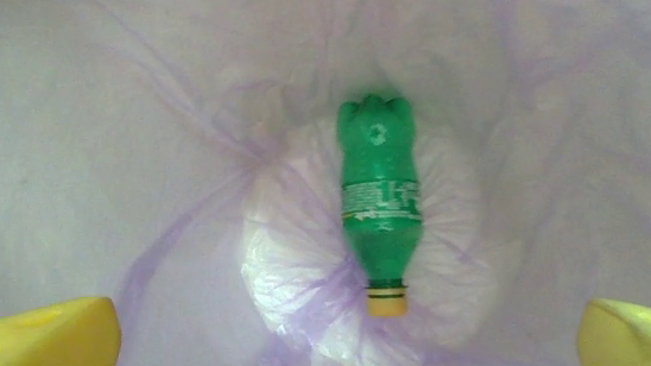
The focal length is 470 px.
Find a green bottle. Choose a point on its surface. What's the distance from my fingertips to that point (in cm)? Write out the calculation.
Where the fingertips would meet: at (348, 321), depth ≈ 9.4 cm
Green bottle: at (374, 127), depth ≈ 35.5 cm
Forward = object depth - fingertip depth = 35.5 - 9.4 = 26.1 cm
Right of the fingertips ≈ 2.3 cm
Down from the fingertips ≈ -5.4 cm
Total distance = sqrt(forward^2 + right^2 + down^2) = sqrt(26.1^2 + 2.3^2 + (-5.4)^2) = 26.8 cm
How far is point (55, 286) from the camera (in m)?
0.369
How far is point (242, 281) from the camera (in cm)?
38.2
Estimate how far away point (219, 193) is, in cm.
39.6
